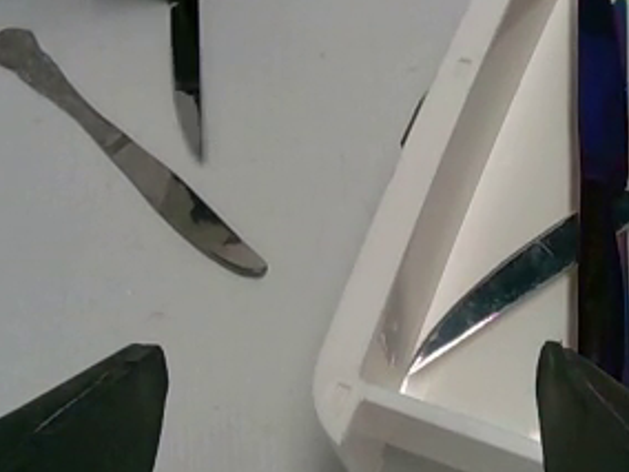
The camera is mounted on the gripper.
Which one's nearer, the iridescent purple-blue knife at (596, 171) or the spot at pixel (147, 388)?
spot at pixel (147, 388)
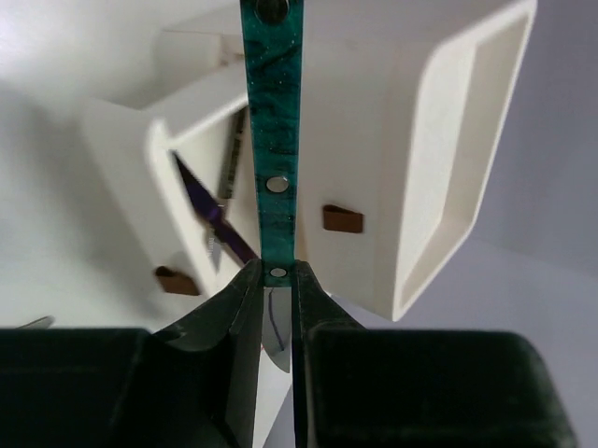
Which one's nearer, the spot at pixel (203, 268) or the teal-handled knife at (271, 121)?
teal-handled knife at (271, 121)
